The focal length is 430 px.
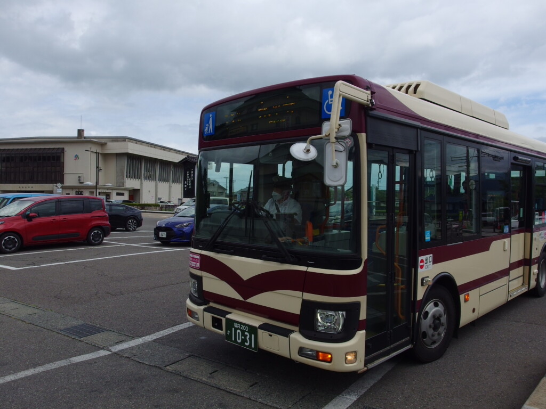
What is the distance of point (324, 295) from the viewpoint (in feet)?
11.5

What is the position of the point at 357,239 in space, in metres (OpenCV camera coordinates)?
(0.70, 0.29, 3.52)

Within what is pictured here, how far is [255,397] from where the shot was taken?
12.5 feet

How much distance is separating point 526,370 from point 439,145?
2.56 m

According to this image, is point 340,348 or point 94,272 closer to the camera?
point 340,348

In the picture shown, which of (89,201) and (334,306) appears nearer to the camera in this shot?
(334,306)

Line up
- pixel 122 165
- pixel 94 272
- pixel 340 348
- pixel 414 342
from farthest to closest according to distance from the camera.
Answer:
pixel 122 165, pixel 94 272, pixel 414 342, pixel 340 348

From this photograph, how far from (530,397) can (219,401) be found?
2.64 m

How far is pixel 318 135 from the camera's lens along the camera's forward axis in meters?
3.71

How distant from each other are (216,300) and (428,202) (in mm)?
2436

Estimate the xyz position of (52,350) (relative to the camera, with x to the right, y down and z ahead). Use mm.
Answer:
(-2600, 1720, 5023)

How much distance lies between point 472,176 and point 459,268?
1206 mm

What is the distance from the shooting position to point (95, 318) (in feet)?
20.8

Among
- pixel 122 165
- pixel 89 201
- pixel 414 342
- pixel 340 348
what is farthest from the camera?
pixel 122 165

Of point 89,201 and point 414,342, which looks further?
point 89,201

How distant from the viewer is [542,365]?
467cm

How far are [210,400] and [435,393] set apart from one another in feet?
6.74

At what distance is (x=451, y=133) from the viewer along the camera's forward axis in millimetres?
4914

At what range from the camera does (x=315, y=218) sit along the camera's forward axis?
12.2 ft

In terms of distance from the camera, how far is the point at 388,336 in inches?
155

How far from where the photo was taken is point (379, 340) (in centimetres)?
384

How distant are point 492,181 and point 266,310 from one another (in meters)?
3.83

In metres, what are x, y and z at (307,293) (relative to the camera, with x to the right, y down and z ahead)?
(0.29, 0.75, 3.59)
